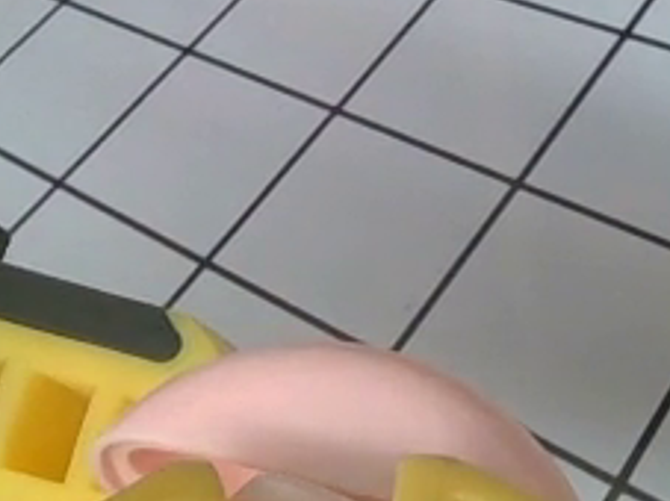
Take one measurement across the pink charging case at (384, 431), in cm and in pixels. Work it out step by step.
Real size ≈ 3.6 cm
Edges: (135, 407), (537, 446)
Size in the image = √((537 - 135)² + (446 - 407)²) = 404 px
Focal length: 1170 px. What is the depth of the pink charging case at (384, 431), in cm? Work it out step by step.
Distance from the camera = focal length · real size / size in the image = 1170 · 3.6 / 404 = 10.4 cm
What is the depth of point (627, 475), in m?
0.407
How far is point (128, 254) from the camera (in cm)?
53.2
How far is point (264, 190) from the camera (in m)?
0.539
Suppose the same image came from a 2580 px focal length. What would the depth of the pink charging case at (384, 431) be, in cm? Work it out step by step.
Distance from the camera = focal length · real size / size in the image = 2580 · 3.6 / 404 = 23.0 cm
